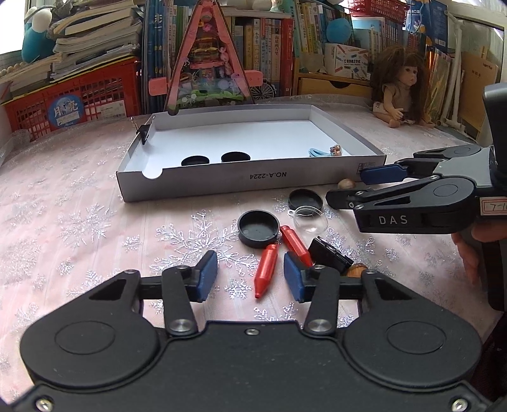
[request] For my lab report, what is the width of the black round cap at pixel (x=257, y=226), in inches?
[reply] 1.3 in
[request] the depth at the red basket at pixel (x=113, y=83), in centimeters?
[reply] 40.1 cm
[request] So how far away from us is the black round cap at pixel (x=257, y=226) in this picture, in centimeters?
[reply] 19.8 cm
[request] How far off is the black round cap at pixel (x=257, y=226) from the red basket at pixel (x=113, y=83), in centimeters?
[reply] 45.6 cm
